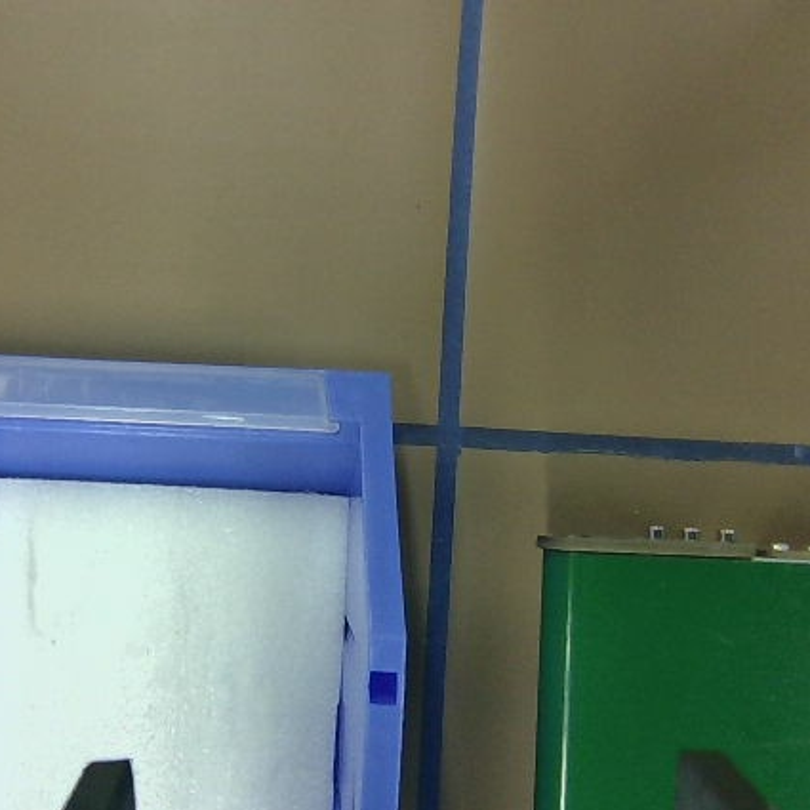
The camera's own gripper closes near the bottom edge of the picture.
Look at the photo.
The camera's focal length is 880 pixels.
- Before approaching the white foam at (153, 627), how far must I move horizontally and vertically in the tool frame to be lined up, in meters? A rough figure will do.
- Left 0.09 m, down 0.04 m
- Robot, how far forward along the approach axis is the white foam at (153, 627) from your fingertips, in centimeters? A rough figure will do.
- ~21 cm
